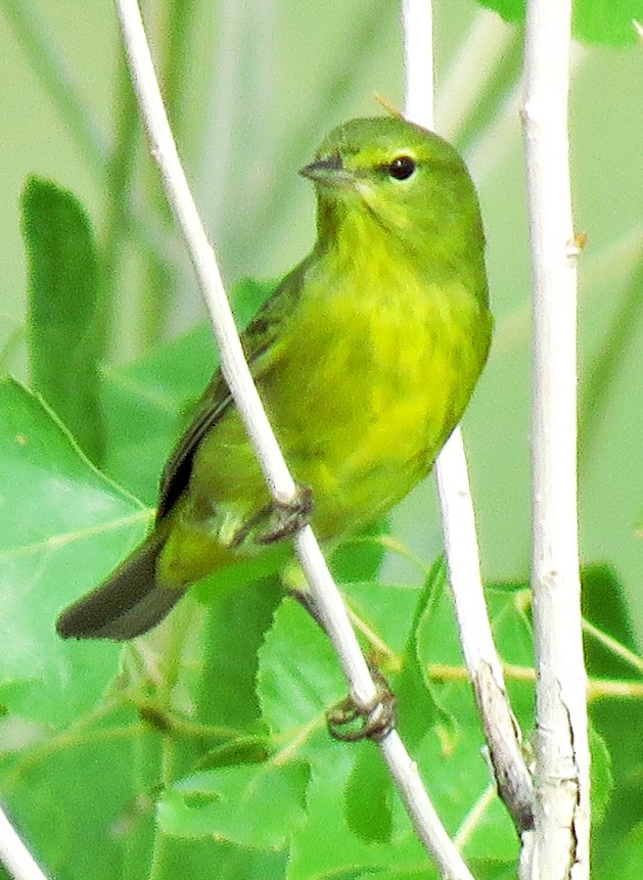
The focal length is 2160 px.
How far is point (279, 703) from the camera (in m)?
0.364
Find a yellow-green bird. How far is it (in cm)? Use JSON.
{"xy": [327, 370], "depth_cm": 37.0}
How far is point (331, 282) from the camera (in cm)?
37.0
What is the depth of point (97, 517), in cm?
37.7
